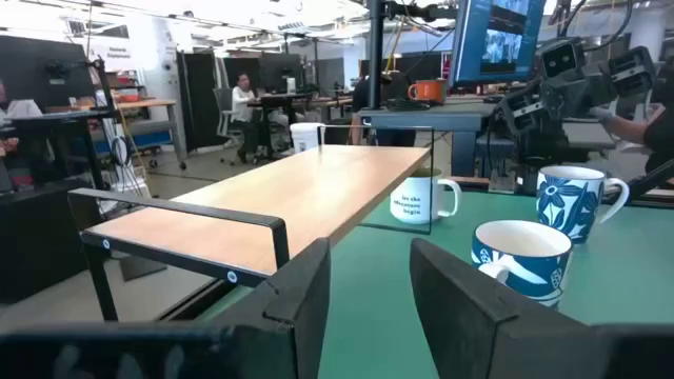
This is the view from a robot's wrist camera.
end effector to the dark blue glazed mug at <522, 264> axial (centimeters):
14.3
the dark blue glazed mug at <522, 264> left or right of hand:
right
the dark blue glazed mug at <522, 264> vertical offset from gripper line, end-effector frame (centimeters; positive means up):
-9.3
